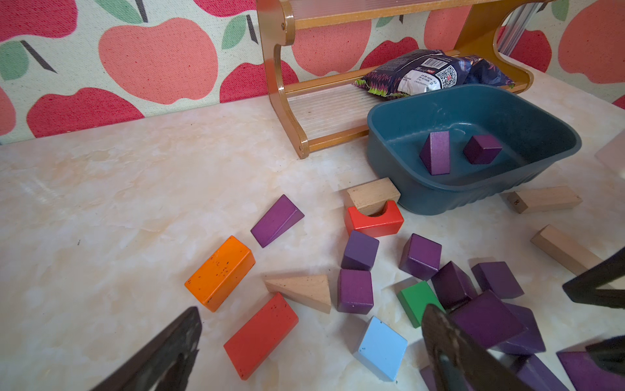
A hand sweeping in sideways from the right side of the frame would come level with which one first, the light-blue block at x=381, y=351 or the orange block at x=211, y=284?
the light-blue block
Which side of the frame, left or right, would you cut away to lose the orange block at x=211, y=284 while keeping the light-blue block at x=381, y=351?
left
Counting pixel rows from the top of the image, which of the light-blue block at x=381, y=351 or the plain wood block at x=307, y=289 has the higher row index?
the light-blue block
